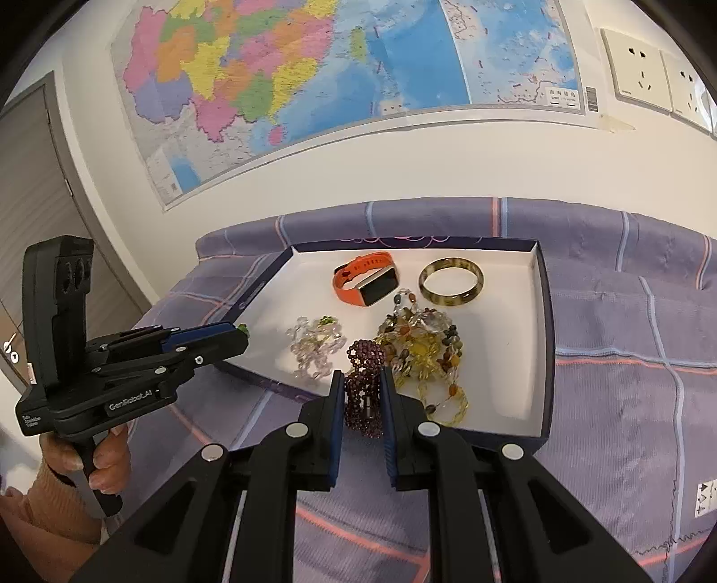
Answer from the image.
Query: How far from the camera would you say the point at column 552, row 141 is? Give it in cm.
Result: The depth is 19.8 cm.
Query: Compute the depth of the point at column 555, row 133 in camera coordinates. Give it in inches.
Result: It's 7.5 in away.
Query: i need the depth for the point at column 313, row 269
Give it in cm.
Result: Depth: 33.9 cm.
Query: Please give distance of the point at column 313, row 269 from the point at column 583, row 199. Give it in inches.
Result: That's roughly 13.6 in.
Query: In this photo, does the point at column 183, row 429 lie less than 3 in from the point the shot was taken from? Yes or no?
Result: no
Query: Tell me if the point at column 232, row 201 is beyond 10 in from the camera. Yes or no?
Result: yes
